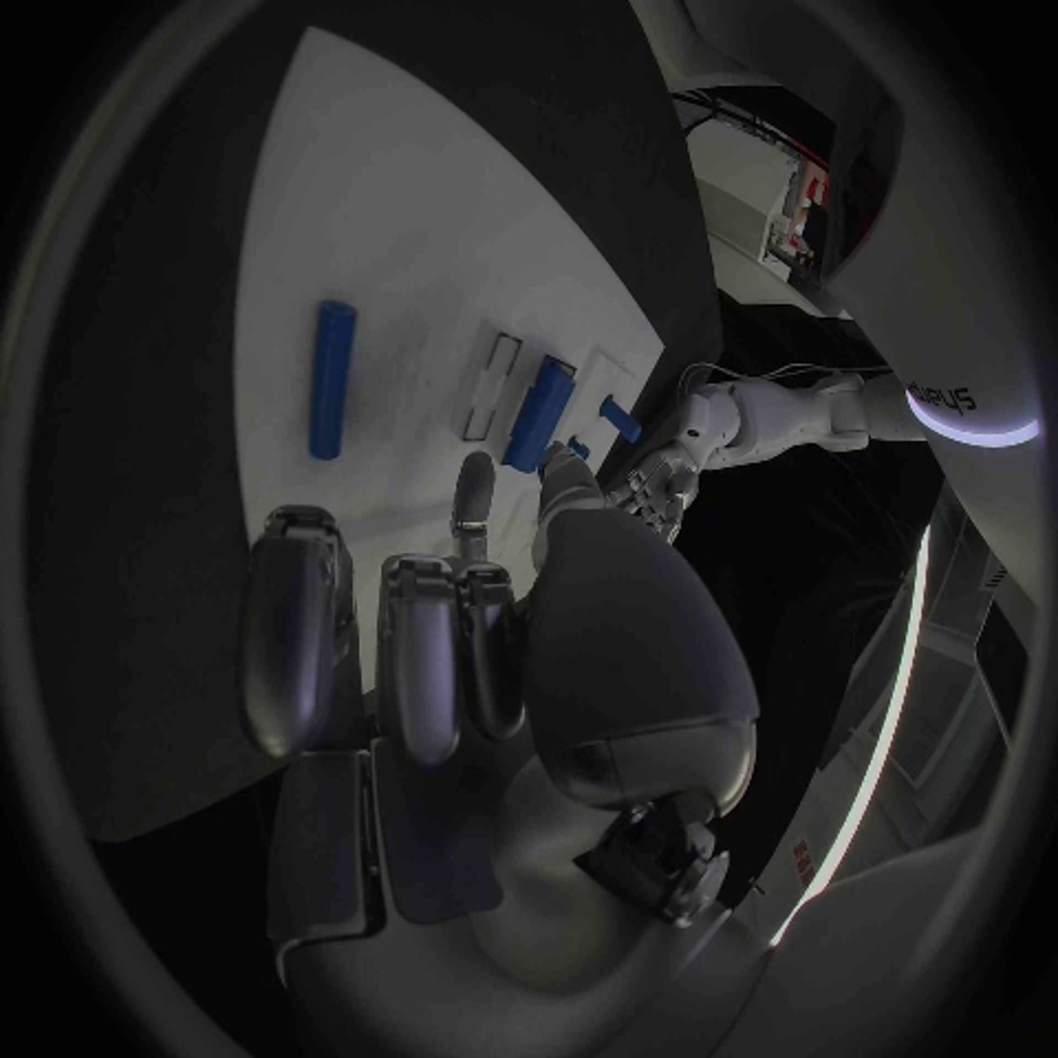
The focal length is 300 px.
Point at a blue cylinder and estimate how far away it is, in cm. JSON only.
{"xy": [336, 325], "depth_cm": 8.2}
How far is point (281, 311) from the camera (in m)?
0.07
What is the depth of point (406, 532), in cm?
18.4
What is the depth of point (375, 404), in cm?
12.5
